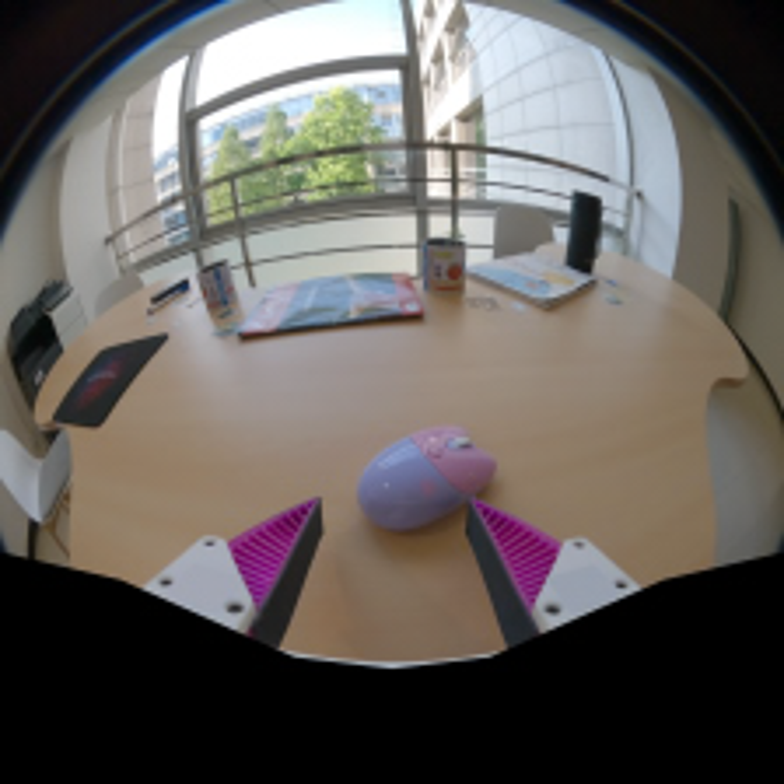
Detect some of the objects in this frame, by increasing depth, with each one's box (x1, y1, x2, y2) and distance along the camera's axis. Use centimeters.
1. purple and pink computer mouse: [357, 427, 497, 532]; 18.5 cm
2. printed tin can: [424, 238, 466, 290]; 44.4 cm
3. book: [238, 273, 424, 340]; 47.3 cm
4. printed tin can: [200, 259, 242, 326]; 49.8 cm
5. book: [466, 252, 595, 308]; 50.8 cm
6. black cylindrical speaker: [567, 192, 602, 273]; 51.3 cm
7. white chair: [494, 203, 553, 259]; 121.0 cm

